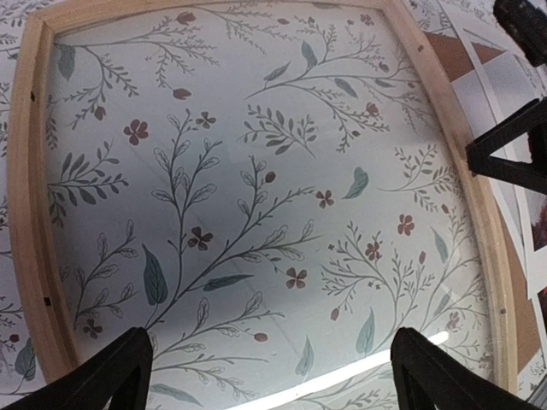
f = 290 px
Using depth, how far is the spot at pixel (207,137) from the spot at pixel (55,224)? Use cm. roughly 11.1 cm
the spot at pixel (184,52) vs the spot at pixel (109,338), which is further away the spot at pixel (184,52)
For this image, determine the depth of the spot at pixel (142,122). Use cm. roughly 17.0 cm
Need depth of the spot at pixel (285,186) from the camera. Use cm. roughly 18.3 cm
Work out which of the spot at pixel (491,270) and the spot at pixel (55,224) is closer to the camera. the spot at pixel (55,224)
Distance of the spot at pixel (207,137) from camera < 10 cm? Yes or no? no
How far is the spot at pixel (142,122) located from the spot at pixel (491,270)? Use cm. roughly 29.1 cm
